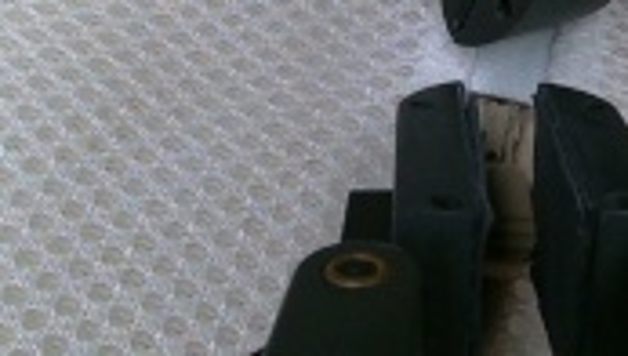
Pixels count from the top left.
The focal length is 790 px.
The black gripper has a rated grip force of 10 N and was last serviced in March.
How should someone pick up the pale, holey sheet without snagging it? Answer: Lift it gently and evenly
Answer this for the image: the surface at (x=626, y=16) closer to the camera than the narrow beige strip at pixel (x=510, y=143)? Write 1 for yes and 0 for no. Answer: 0
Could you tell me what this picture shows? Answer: Black gripper parts, one with a brass-coloured ring, are seen over a whitish mesh surface, with a dark object at the top right.
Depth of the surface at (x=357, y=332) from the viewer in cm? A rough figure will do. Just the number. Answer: 6
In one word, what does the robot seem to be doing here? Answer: Grasping
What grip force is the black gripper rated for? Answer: The black gripper is rated for a grip force of 10 N.
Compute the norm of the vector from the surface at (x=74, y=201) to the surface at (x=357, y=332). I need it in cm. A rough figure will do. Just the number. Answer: 7
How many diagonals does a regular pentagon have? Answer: Five diagonals
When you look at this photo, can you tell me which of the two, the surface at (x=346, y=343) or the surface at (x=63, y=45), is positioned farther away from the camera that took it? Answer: surface at (x=63, y=45)
